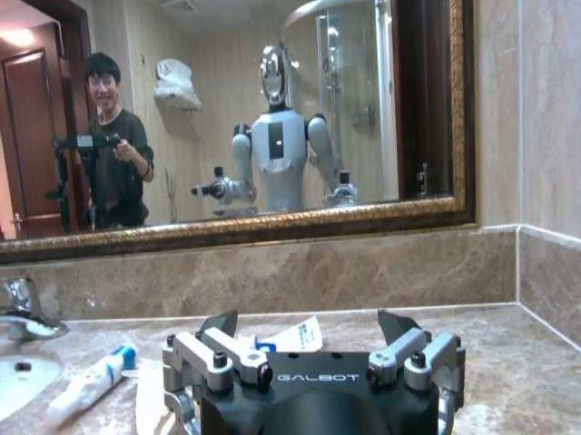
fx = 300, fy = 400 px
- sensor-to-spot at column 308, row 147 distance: 1.58m
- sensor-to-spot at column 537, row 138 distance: 0.54m
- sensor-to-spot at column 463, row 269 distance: 0.62m
